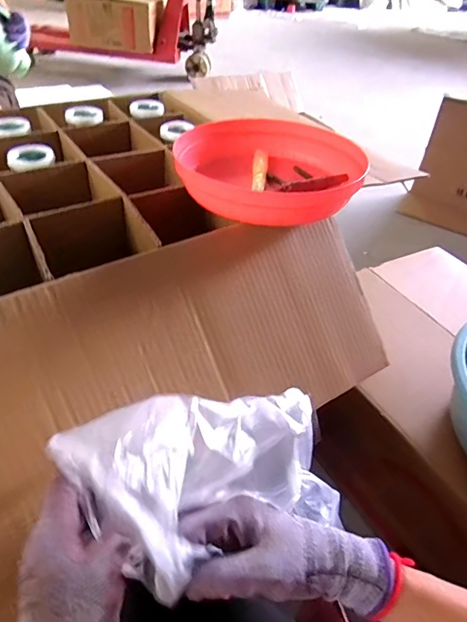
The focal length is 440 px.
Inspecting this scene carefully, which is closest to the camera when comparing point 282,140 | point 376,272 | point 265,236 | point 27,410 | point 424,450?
point 27,410

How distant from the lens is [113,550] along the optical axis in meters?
0.285

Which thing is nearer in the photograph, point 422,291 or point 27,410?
point 27,410

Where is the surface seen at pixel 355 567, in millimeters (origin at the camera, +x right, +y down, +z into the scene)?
(84, 178, 303)

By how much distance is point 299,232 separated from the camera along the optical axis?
0.510 metres

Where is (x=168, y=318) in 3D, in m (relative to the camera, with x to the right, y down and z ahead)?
(-0.063, 0.008, 0.427)

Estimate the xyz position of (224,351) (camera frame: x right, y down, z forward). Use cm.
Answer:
(-0.9, 4.2, 45.5)

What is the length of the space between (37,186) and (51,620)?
47.4 centimetres

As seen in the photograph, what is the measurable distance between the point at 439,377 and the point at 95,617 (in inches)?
35.84

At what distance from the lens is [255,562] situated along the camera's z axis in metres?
0.286

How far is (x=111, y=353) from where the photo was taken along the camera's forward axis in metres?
0.398

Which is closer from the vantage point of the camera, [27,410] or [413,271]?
[27,410]

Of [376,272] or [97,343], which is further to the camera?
[376,272]

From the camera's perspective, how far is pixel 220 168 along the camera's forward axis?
1.905 ft

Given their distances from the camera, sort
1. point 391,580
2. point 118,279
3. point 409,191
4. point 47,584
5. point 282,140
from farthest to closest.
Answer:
point 409,191 → point 282,140 → point 118,279 → point 391,580 → point 47,584

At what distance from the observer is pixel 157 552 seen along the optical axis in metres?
0.259

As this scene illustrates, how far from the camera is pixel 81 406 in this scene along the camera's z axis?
38.2 cm

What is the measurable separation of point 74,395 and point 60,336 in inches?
2.06

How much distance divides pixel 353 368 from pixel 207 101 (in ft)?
1.786

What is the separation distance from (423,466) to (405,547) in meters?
0.202

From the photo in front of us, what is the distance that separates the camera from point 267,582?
0.928ft

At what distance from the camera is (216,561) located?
287 mm

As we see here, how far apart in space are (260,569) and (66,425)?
197 mm
